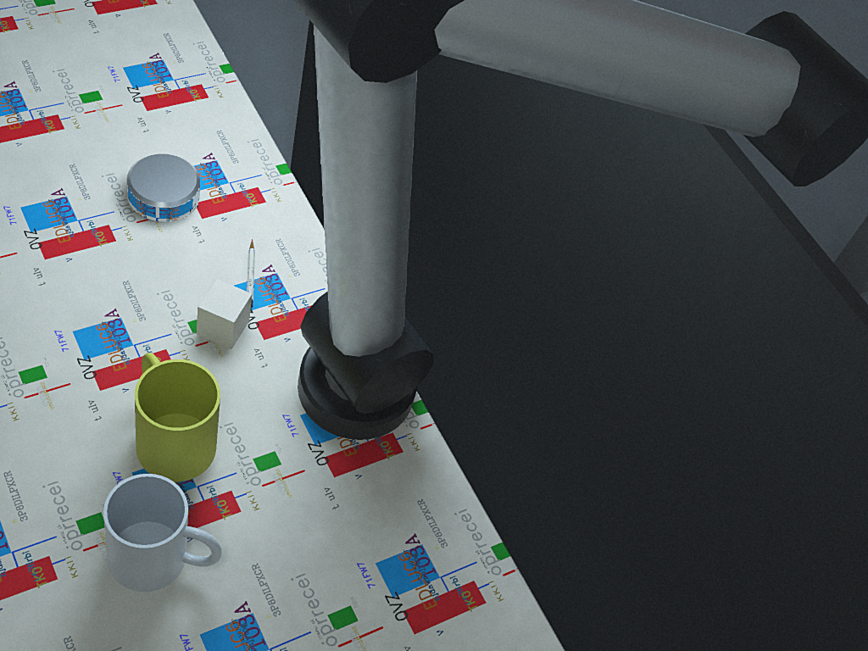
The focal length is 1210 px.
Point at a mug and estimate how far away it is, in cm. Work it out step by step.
Position in the image: (147, 523)
Edge pixels: (107, 550), (187, 513)
Apparent size = sqrt((187 - 107)^2 + (550 - 513)^2) = 88 px
Actual size: about 8.0 cm
Distance = focal length * actual size / apparent size = 1210 * 8.0 / 88 = 110.0 cm
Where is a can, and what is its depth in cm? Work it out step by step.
Position in the image: (163, 187)
Edge pixels: (127, 187), (199, 187)
Apparent size = 199 - 127 = 72 px
Actual size: about 8.3 cm
Distance = focal length * actual size / apparent size = 1210 * 8.3 / 72 = 139.5 cm
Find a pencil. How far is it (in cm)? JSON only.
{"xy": [251, 271], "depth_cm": 140.7}
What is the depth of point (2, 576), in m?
1.15
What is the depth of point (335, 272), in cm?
111.0
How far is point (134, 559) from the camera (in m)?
1.11
